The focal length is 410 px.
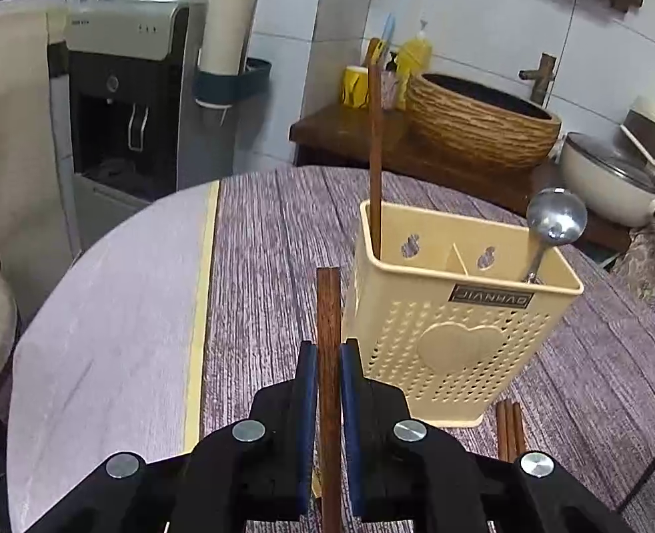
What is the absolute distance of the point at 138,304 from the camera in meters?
0.356

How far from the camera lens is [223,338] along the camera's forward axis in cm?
34.5

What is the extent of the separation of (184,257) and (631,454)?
20.11 inches

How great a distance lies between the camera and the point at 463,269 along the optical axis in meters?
0.274

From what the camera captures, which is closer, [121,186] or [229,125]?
[121,186]

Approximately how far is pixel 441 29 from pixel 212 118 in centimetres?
73.4

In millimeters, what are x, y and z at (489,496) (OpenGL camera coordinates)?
(29, -42, -62)

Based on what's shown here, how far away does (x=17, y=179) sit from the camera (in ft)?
2.298

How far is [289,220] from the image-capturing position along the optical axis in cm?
51.8

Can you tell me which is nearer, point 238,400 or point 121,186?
point 238,400

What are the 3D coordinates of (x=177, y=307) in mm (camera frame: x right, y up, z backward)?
(-140, -39, -364)

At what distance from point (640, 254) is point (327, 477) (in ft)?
2.993

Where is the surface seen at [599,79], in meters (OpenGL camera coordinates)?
(0.801, 0.540, -0.914)

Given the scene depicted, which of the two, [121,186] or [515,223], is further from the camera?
[121,186]

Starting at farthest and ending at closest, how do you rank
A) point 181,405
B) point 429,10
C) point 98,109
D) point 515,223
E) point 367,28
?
point 367,28, point 429,10, point 98,109, point 515,223, point 181,405

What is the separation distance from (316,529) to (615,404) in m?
0.336

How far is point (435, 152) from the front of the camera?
851mm

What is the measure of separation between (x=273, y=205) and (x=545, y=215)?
1.180ft

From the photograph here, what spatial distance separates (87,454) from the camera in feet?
0.754

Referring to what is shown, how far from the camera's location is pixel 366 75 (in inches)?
39.71

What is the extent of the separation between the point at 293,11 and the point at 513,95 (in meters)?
0.628

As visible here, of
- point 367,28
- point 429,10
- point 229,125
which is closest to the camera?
point 229,125

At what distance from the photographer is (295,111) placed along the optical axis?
0.898m
